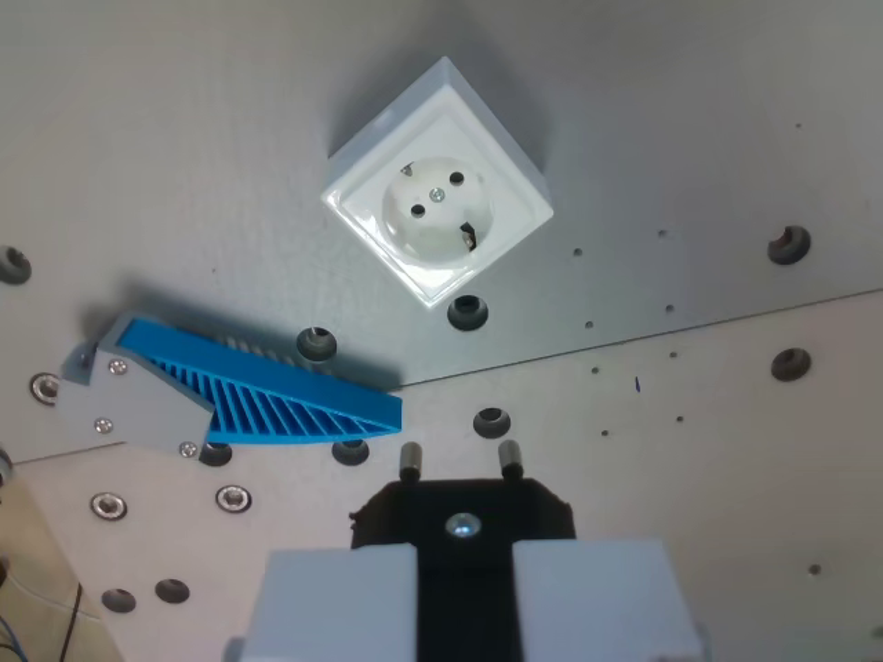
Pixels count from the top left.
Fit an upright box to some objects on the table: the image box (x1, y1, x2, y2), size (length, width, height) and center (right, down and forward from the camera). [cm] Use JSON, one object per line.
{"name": "white power socket", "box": [323, 58, 553, 308], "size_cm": [6.1, 6.1, 5.3], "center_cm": [-0.1, -5.8, 31.3]}
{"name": "blue ribbed plastic finger", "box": [119, 320, 401, 444], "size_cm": [11.7, 3.4, 3.5], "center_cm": [-7.9, 2.7, 36.5]}

